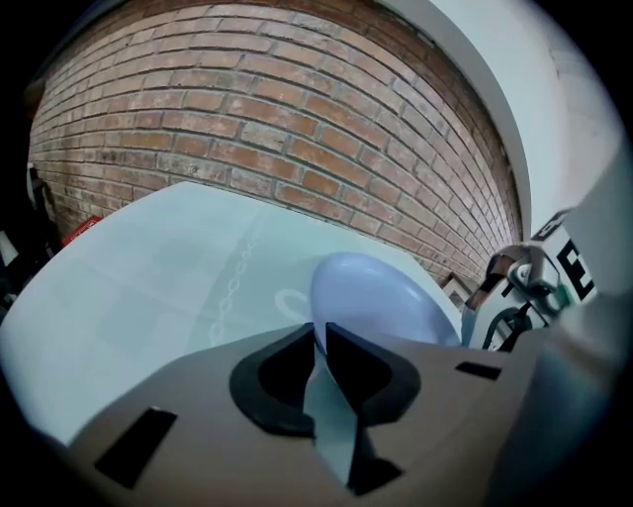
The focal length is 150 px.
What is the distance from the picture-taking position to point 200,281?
0.127m

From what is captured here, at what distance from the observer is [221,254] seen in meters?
0.167

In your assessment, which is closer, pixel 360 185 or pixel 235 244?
pixel 235 244

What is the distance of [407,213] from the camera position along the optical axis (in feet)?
1.510

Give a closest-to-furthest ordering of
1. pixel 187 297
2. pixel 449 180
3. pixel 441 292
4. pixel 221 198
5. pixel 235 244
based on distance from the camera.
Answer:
pixel 187 297
pixel 235 244
pixel 221 198
pixel 441 292
pixel 449 180

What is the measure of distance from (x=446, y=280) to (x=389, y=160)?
2.803 feet

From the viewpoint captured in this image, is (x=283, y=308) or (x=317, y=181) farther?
(x=317, y=181)

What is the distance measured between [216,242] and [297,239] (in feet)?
0.460

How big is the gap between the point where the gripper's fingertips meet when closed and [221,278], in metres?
0.117

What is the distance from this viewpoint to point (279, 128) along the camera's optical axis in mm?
282

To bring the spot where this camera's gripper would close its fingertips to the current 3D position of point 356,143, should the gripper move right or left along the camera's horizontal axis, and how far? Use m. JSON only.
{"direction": "right", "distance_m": 0.092}

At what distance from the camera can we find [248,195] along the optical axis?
0.362 m

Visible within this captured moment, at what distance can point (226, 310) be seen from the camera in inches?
4.65

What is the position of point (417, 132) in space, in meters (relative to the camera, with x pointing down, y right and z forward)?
(-0.348, 0.290, 0.310)

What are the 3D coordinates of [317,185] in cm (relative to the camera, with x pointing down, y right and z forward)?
(-17.8, 0.2, 37.6)

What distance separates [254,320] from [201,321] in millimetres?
47

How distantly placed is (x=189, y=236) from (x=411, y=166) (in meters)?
0.556

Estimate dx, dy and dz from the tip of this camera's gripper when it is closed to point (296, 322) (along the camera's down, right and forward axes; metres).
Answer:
(0.016, -0.029, 0.029)

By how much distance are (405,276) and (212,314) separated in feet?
0.963

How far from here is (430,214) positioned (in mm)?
475

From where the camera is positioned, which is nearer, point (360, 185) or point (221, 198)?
point (221, 198)

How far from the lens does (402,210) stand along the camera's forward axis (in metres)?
0.451

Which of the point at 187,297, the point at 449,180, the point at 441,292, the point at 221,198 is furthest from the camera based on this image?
the point at 449,180

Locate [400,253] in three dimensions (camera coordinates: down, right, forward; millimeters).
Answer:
(1, 300, 500)

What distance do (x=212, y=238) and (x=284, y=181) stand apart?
9.68 inches

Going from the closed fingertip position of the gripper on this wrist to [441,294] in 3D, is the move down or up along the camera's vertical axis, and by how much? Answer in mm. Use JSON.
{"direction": "down", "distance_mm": 70}

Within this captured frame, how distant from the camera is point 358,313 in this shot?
0.160 m
